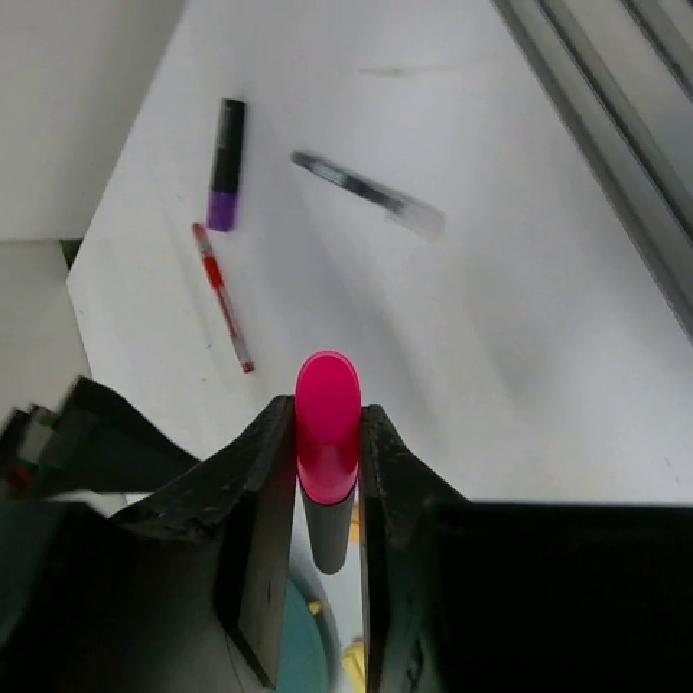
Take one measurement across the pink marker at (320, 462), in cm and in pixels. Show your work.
Physical size ≈ 1.1 cm
Edge pixels: (296, 462), (358, 462)
Apparent size = 358 − 296 = 62 px
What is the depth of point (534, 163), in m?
0.282
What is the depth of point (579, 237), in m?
0.270
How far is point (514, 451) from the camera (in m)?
0.309
